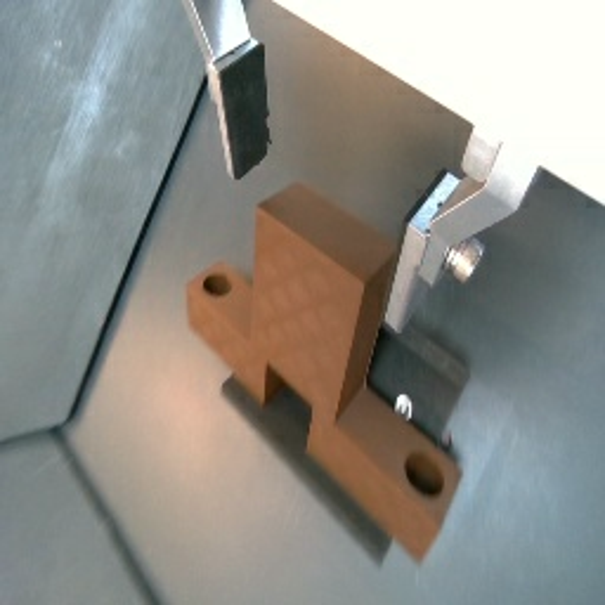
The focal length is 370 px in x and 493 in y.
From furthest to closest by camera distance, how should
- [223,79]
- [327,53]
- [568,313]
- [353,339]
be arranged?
[327,53] > [568,313] > [353,339] > [223,79]

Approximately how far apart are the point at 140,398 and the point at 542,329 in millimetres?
292

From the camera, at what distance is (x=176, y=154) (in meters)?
0.325

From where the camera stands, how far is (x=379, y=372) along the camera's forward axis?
8.85 inches

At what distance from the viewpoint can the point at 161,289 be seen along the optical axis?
31.4cm

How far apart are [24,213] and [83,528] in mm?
200

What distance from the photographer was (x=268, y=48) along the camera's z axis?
0.295 meters

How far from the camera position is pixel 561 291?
195mm

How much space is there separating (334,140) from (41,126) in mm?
233

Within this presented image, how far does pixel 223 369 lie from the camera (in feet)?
0.918

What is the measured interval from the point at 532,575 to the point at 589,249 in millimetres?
130

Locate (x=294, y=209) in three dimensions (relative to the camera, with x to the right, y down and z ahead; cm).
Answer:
(-0.1, -3.2, 17.1)

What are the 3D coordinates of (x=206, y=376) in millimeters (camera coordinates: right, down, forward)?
(-69, 44, 286)

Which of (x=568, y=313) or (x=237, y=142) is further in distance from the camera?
(x=568, y=313)

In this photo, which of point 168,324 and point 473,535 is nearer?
point 473,535

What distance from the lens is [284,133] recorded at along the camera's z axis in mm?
280

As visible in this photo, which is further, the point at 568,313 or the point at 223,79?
the point at 568,313

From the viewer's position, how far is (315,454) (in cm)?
20.9

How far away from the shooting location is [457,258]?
0.102 meters

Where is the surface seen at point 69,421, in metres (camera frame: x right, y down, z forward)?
(-0.214, 0.085, 0.346)

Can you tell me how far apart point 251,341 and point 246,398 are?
0.035 m

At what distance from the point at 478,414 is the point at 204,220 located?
0.225 metres

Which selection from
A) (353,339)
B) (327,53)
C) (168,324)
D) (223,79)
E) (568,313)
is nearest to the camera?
(223,79)
